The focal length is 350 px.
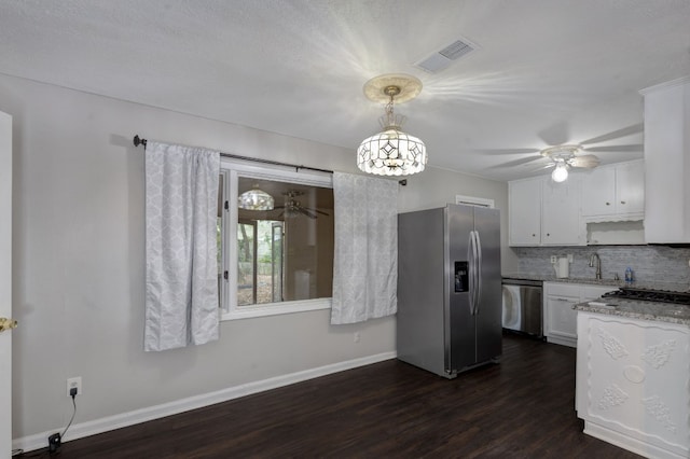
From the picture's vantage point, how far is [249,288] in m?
3.34

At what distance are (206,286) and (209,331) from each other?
382mm

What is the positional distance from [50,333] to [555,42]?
3662 mm

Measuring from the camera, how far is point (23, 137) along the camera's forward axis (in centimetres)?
237

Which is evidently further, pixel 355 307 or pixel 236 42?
pixel 355 307

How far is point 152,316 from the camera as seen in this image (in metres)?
2.70

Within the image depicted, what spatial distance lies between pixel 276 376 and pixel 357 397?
0.80 metres

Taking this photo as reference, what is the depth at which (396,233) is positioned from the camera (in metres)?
4.19

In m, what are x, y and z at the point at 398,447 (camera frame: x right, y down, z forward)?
(0.36, 1.49, 2.38)

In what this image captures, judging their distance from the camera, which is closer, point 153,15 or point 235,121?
point 153,15

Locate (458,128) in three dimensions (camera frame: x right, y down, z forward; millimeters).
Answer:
(1074, -952, 3299)

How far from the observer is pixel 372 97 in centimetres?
245

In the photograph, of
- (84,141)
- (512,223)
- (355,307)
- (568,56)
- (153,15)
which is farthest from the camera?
(512,223)

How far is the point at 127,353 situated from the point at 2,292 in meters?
0.94

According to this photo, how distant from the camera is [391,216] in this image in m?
4.16

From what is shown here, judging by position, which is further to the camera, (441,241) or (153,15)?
(441,241)

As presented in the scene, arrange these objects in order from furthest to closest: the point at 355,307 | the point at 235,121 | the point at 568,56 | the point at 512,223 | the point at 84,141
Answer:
the point at 512,223 → the point at 355,307 → the point at 235,121 → the point at 84,141 → the point at 568,56

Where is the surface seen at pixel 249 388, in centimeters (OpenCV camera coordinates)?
(-87, 146, 320)

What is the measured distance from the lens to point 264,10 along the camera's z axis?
5.41 feet

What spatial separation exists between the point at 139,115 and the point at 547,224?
211 inches

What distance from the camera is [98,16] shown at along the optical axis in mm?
1709

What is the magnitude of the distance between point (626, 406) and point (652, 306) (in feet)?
2.47

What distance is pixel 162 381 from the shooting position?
2.81 metres
